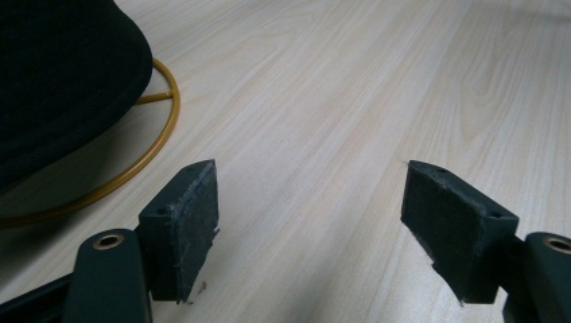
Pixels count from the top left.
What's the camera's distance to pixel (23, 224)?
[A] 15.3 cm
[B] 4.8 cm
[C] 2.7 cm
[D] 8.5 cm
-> [A]
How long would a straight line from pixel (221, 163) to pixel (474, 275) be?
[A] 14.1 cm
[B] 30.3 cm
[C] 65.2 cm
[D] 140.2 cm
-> [A]
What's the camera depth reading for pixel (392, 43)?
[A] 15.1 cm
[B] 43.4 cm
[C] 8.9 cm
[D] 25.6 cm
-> [D]
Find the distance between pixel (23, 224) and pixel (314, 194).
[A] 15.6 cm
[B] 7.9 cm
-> [A]
